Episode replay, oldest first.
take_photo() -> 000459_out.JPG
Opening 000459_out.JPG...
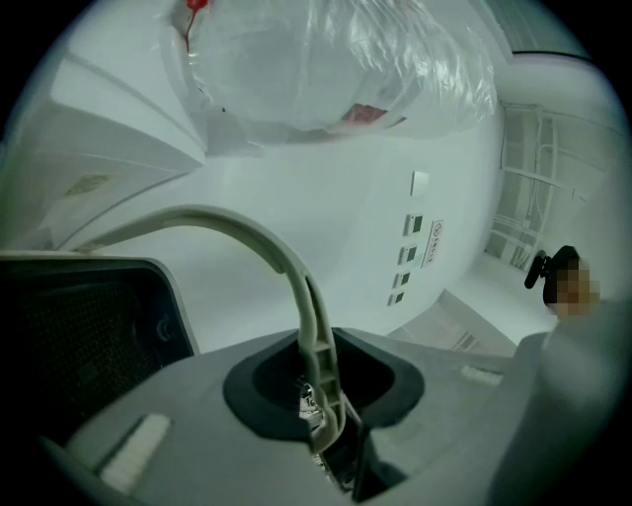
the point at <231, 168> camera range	243 mm
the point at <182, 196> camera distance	225 mm
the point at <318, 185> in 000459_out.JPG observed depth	320 mm
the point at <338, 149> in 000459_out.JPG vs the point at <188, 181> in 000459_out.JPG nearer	the point at <188, 181> in 000459_out.JPG
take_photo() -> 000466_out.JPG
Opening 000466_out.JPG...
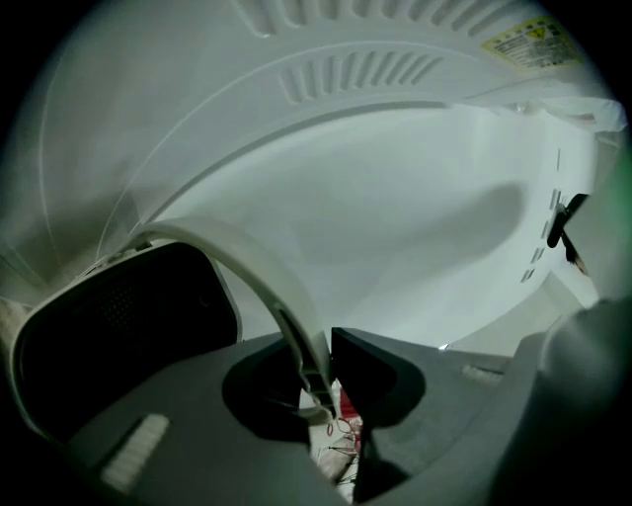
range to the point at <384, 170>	185 mm
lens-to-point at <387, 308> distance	347 mm
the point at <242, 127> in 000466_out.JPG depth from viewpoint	130 mm
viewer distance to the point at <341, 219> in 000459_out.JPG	378 mm
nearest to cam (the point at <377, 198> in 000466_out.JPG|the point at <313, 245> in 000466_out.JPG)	the point at <377, 198> in 000466_out.JPG
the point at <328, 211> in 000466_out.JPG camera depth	217 mm
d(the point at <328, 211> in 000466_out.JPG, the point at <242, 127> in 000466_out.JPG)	157 mm
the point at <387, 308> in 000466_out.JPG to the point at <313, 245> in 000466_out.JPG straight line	263 mm
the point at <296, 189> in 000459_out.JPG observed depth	308 mm
